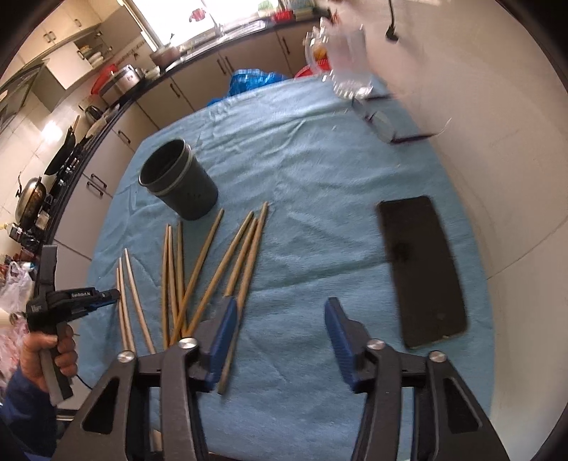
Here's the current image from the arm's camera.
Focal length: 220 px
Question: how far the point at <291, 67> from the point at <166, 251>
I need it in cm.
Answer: Looks like 135.3 cm.

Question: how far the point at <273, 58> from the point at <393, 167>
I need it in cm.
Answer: Looks like 126.4 cm.

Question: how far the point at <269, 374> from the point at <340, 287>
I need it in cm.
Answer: Looks like 11.4 cm.

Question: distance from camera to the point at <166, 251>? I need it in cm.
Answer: 29.4 cm from the camera.

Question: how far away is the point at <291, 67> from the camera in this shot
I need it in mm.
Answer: I'd say 1020 mm.

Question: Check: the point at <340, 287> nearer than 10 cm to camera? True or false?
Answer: False

